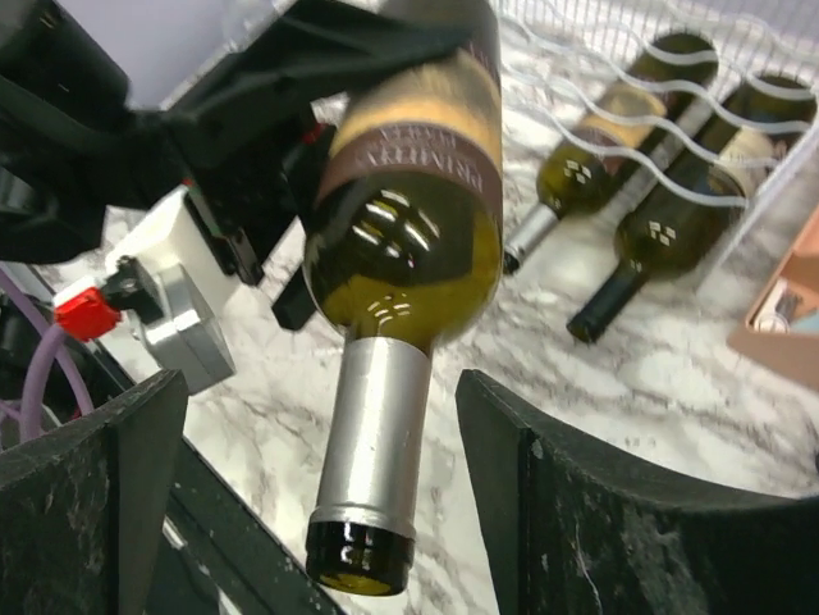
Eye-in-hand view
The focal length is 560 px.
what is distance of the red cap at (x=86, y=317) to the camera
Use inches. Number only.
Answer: 7.9
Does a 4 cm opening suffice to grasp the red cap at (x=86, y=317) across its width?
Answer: Yes.
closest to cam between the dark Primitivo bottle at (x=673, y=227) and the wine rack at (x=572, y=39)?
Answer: dark Primitivo bottle
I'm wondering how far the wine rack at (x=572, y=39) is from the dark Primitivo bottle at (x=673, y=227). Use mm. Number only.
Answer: 324
